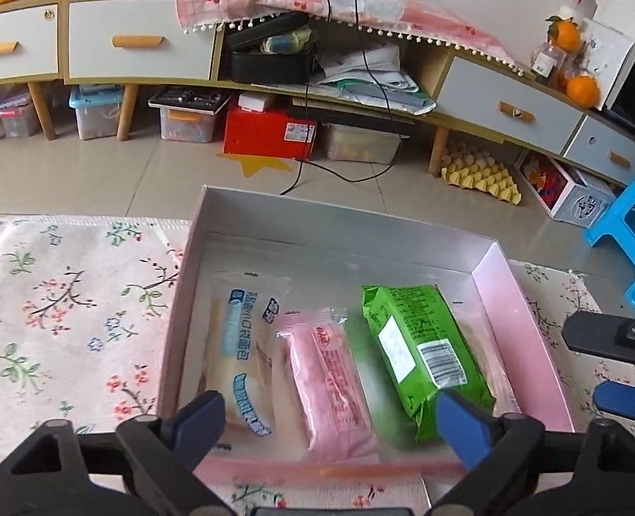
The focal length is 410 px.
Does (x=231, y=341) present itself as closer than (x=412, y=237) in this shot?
Yes

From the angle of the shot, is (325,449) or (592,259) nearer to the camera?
(325,449)

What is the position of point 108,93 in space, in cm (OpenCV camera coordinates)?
(-53.2, -43.3, 89.8)

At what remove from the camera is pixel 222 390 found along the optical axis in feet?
0.651

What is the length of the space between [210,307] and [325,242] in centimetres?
11.6

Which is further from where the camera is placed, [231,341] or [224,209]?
[224,209]

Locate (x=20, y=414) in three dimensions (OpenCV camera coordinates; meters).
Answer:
(-0.172, 0.084, 0.178)

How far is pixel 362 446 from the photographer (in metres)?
0.196

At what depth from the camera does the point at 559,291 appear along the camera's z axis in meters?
0.385

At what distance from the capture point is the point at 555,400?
0.234 m

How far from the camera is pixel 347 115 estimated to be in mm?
971

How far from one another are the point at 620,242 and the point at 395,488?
1259 mm

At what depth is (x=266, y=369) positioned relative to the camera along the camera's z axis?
0.712ft

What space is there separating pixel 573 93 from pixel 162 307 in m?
1.194

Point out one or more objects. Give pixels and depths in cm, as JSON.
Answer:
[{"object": "pink pack", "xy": [331, 381], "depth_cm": 21.7}]

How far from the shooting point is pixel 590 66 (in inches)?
36.97

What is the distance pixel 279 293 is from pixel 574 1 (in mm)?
1396

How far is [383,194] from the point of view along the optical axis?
40.52 inches
